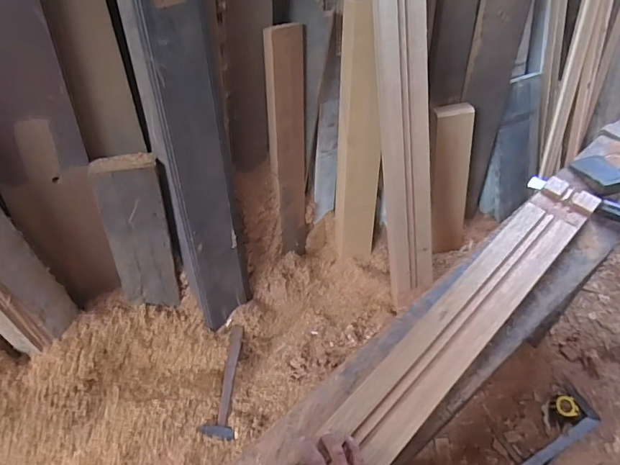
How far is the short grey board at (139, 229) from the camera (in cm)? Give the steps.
Opposite edges: (119, 154), (150, 304)
Actual size parallel to the image plane ≈ 33.6 cm
Apparent size = √((150 - 119)² + (304 - 154)²) = 153 px
Focal length ≈ 430 px
Distance = focal length · actual size / apparent size = 430 · 33.6 / 153 = 94.4 cm
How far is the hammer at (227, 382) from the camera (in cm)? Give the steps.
Opposite edges: (232, 326), (222, 439)
Actual size parallel to the image plane ≈ 27.2 cm
Apparent size = √((232 - 222)² + (439 - 326)²) = 113 px
Distance = focal length · actual size / apparent size = 430 · 27.2 / 113 = 103.5 cm
